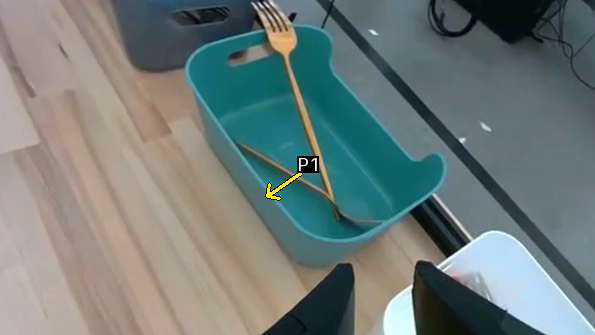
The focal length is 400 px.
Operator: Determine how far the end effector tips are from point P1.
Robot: 0.186 m
